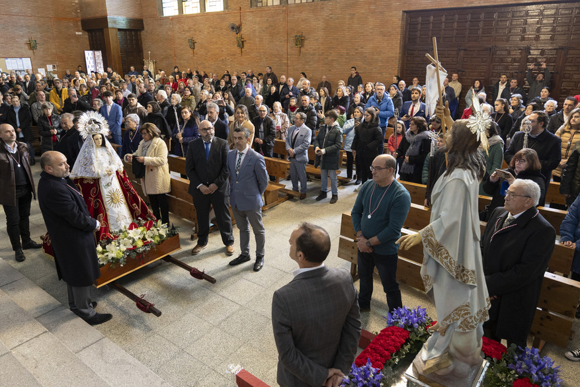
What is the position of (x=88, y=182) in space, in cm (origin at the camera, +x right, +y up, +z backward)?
(-230, 13, -450)

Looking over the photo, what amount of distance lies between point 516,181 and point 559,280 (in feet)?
3.88

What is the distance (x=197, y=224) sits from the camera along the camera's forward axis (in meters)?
5.51

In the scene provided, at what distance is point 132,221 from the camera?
4.73m

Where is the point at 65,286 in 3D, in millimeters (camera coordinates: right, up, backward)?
(-2580, -1057, -4558)

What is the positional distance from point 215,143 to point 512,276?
3455 millimetres

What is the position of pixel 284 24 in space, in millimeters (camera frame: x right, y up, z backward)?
(-238, 6717, -15366)

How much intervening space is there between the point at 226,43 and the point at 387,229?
16104 mm

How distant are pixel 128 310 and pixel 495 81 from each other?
1183 cm

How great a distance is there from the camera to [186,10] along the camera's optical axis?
18.6 meters

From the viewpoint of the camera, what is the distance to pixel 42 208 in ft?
11.2

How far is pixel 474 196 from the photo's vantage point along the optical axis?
82.9 inches

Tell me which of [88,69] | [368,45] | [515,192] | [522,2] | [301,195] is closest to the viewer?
[515,192]

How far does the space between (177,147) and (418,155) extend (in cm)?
432

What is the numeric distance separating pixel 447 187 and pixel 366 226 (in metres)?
1.46

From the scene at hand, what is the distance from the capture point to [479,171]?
214 centimetres

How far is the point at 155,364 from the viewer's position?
3380 mm

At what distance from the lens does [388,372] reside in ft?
9.42

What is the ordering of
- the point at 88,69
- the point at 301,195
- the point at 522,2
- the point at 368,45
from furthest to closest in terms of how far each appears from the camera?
the point at 88,69 > the point at 368,45 > the point at 522,2 > the point at 301,195

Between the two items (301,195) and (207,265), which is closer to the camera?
(207,265)

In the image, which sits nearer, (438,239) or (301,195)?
(438,239)

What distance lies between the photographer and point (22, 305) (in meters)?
4.06

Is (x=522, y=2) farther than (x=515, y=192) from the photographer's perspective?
Yes
